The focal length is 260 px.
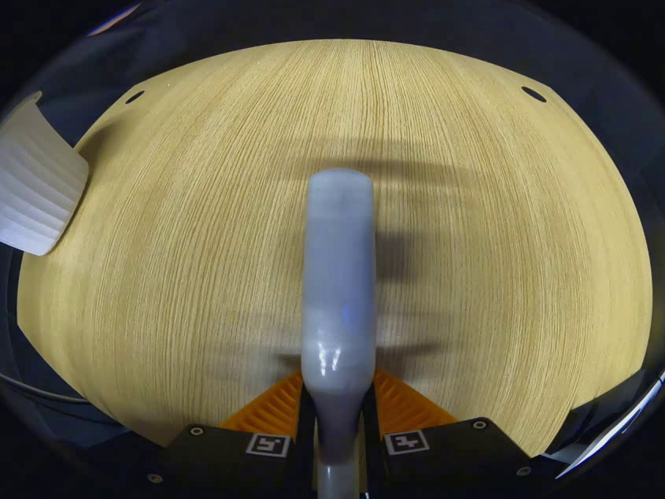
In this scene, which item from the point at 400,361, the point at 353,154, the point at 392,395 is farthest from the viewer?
the point at 353,154

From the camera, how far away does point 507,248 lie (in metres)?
0.161

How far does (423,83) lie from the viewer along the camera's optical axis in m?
0.235

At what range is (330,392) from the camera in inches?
3.93

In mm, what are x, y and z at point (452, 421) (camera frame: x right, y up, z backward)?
(51, -81, -73)

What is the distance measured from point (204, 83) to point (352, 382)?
42.3cm

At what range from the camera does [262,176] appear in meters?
0.188

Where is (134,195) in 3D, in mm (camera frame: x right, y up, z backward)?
(-201, 65, -193)

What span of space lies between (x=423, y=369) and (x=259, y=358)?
0.346 ft

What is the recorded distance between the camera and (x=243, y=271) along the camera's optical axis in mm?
163

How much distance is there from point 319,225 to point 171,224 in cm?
14.0

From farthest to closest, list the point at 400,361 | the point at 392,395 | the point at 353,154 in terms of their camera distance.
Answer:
the point at 353,154, the point at 400,361, the point at 392,395

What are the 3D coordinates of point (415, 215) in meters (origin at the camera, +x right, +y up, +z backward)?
(0.059, 0.028, -0.172)

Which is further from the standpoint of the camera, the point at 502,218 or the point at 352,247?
the point at 502,218

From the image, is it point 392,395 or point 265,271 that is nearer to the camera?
point 392,395

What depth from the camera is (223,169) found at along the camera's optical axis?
193 millimetres

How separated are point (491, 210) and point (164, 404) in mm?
317

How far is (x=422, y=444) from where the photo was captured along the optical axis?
0.057 metres

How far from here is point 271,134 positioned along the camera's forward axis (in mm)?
205

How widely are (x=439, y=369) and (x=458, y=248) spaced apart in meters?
0.094

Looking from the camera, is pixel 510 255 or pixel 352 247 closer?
pixel 352 247

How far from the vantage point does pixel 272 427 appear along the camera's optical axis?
0.076 meters

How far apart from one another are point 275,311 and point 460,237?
0.141 m
